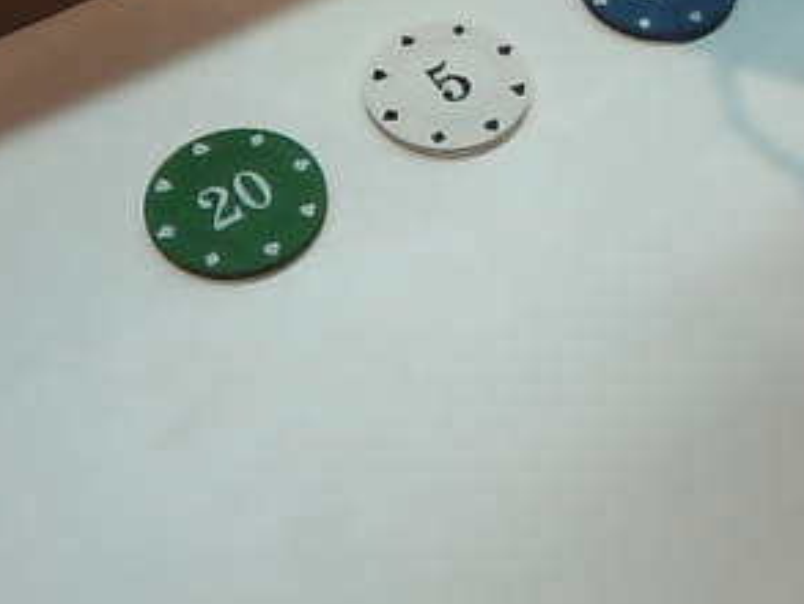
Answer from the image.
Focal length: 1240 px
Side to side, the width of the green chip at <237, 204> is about 4 cm.
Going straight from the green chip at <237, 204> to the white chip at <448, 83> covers 6 cm.
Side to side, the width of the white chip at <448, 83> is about 4 cm.
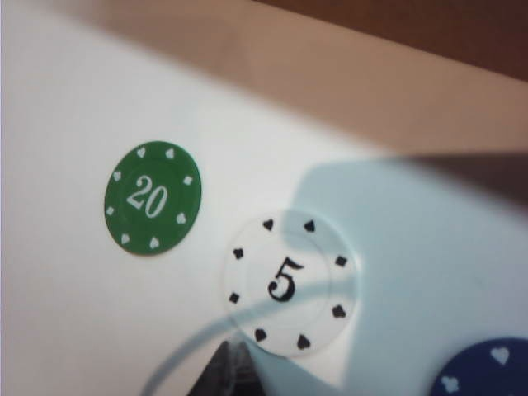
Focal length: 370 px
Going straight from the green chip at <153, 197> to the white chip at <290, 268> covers 5 cm.
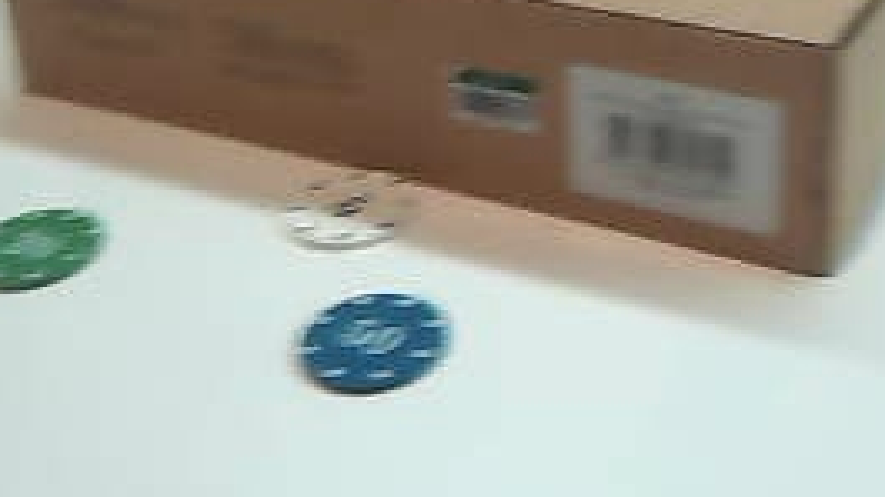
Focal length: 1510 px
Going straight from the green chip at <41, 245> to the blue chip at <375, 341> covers 11 cm.
